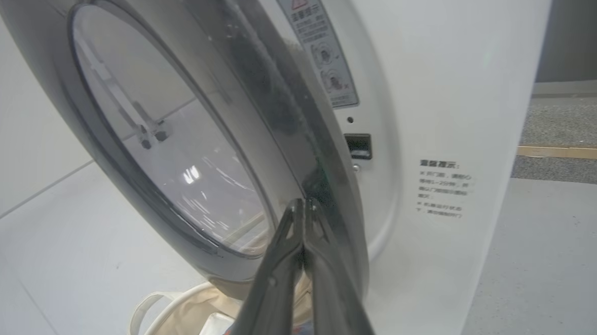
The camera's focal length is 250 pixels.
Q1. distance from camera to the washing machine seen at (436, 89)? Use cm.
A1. The camera is 14.0 cm from the washing machine seen at (436, 89).

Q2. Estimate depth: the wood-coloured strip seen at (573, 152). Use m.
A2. Around 0.639 m.

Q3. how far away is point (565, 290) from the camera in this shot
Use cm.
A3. Its depth is about 47.6 cm.

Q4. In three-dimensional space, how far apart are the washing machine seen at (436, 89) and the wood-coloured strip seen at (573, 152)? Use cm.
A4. Around 84.1 cm.

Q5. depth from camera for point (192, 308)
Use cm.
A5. 47.9 cm from the camera.

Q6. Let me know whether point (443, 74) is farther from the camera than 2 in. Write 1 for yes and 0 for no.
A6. 1

